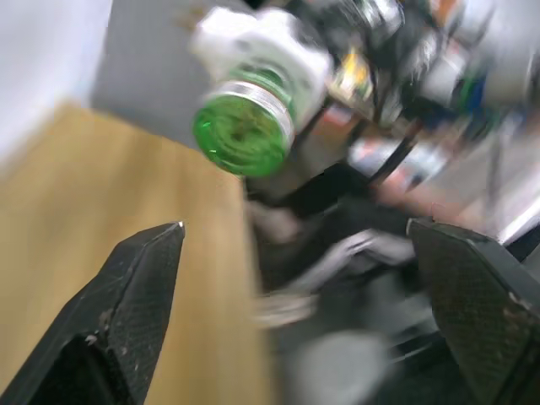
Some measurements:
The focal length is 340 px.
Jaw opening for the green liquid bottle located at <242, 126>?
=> 42 millimetres
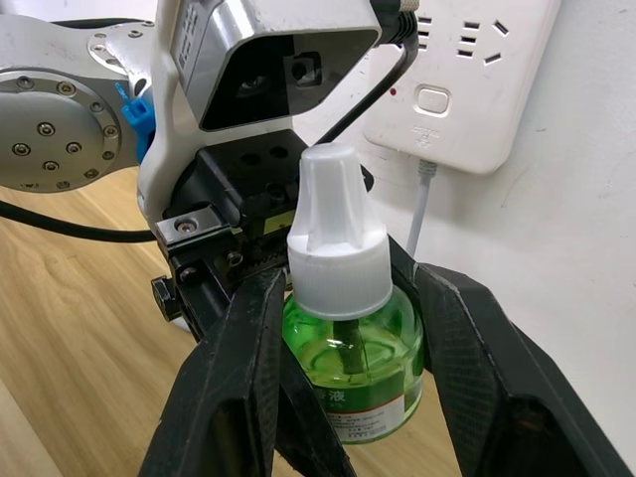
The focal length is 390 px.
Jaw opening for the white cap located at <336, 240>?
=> 24 millimetres
